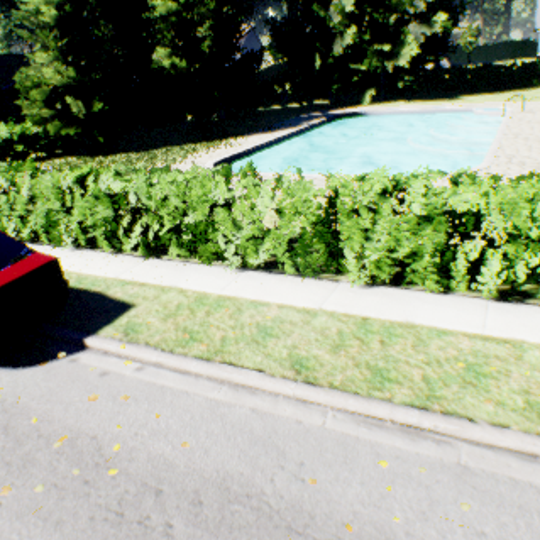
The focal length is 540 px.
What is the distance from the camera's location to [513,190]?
787 centimetres

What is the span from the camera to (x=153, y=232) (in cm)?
1174

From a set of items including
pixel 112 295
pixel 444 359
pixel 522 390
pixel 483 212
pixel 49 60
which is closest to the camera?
pixel 522 390

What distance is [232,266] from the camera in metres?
9.94

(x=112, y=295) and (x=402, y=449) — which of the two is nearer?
(x=402, y=449)

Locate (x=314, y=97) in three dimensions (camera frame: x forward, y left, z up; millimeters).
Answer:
(50839, -3998, 16513)

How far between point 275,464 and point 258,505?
538 millimetres

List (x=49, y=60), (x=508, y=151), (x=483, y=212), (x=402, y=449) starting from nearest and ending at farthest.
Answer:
(x=402, y=449) → (x=483, y=212) → (x=508, y=151) → (x=49, y=60)

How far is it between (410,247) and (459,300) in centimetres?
104

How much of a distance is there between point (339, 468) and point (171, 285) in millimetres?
5032

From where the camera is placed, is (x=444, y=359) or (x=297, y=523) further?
(x=444, y=359)

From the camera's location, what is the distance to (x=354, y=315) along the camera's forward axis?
8.19m

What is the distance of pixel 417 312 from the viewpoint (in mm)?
8230

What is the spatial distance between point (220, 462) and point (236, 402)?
3.35 ft

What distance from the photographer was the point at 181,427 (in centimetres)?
608

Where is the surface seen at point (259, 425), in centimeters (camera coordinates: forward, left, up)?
(609, 14, -167)

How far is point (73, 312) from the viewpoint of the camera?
869 centimetres

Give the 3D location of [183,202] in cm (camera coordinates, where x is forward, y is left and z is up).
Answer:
(1104, 183, 143)

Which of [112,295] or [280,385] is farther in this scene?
[112,295]

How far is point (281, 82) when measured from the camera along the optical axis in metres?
41.5

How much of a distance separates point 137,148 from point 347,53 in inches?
812

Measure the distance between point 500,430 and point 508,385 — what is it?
87 cm

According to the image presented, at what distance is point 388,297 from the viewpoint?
8752 millimetres
